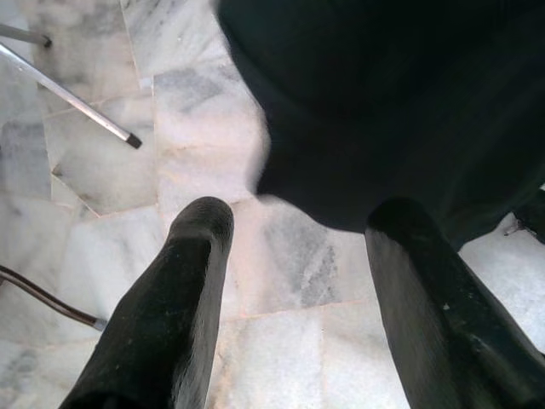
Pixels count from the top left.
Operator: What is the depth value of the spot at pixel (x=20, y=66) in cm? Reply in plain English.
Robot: About 65.9 centimetres from the camera.
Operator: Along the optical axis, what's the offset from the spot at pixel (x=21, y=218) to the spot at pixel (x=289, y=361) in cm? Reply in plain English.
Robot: Estimated -21.2 centimetres.
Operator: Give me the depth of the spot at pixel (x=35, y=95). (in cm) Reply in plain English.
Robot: The depth is 91.2 centimetres.
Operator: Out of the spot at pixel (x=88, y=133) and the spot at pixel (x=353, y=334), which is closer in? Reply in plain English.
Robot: It's the spot at pixel (x=353, y=334).
